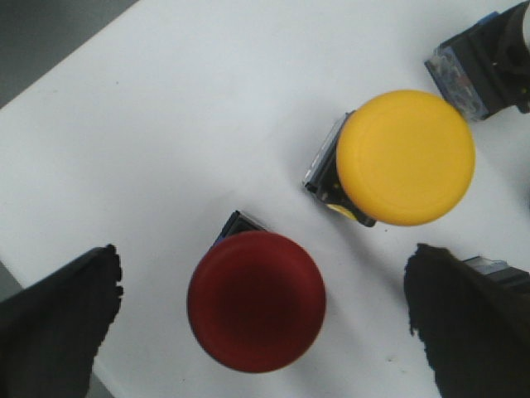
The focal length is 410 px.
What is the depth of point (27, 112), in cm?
18.2
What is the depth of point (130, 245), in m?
0.182
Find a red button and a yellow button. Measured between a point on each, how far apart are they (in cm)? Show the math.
Red button: pixel (255, 301), depth ≈ 10.9 cm
Yellow button: pixel (405, 157), depth ≈ 11.2 cm
Offset across the image ≈ 5.6 cm
Depth offset = 11.2 - 10.9 = 0.3 cm
Straight-line distance = √(offset across the image² + depth offset²) = √(5.6² + 0.3²) = 5.6 cm
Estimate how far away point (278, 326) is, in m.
0.109
